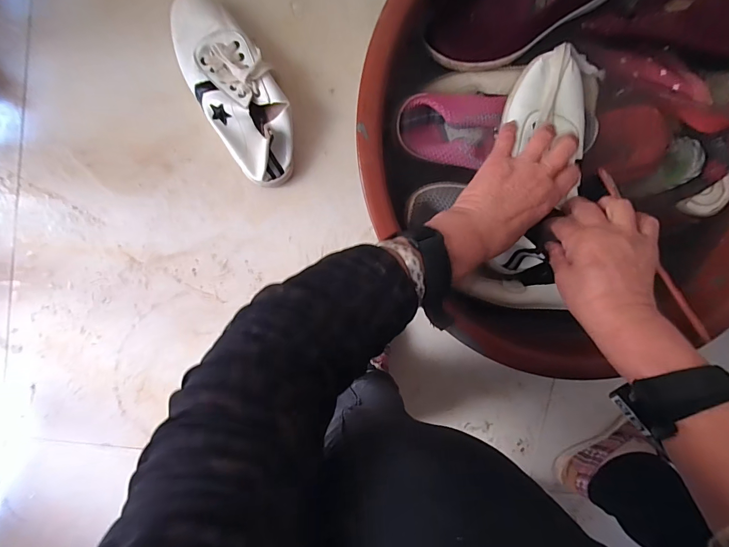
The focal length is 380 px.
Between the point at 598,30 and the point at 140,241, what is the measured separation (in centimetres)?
63.0

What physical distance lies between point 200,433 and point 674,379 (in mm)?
314

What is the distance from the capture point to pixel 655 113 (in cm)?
45.5

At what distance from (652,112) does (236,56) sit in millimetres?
509

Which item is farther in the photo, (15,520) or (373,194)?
(15,520)

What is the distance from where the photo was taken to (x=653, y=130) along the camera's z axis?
460 millimetres

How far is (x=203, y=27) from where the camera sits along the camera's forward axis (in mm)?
467

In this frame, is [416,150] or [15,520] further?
[15,520]

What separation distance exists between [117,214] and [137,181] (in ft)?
0.18

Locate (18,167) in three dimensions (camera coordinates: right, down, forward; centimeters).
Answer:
(-46.7, -14.3, 50.8)

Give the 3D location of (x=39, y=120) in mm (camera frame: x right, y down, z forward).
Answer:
(-431, -203, 500)

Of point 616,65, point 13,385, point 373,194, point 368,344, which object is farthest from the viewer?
point 13,385

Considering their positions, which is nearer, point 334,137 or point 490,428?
point 334,137

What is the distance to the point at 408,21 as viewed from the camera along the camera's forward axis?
379mm

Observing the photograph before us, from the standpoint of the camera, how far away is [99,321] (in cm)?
52.8

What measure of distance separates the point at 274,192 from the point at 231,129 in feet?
0.32

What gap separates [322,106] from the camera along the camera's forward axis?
52.4 cm

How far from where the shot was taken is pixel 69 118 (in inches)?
19.49

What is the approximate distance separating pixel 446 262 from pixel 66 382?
554 millimetres

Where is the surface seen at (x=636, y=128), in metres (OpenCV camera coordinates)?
(0.329, -0.176, 0.460)

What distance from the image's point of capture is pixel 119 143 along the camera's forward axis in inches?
19.78

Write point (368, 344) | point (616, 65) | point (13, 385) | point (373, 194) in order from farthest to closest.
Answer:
point (13, 385)
point (616, 65)
point (373, 194)
point (368, 344)

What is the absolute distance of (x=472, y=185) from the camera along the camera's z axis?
352 millimetres
